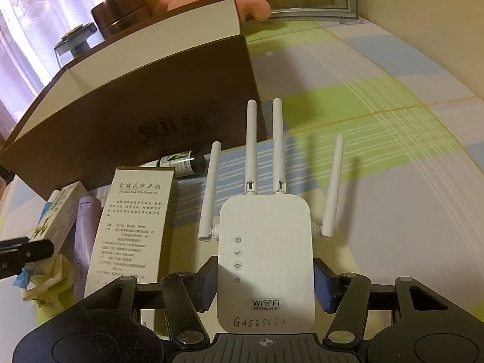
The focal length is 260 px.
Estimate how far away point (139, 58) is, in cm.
36.4
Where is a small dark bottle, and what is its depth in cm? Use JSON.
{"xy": [184, 163], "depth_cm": 23.8}
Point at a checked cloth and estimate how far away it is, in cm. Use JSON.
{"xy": [404, 204], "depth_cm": 19.9}
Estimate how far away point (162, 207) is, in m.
0.20
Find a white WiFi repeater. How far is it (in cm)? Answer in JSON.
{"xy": [266, 239], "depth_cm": 13.6}
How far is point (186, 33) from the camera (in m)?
0.35
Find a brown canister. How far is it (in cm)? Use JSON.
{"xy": [121, 8], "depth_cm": 31.9}
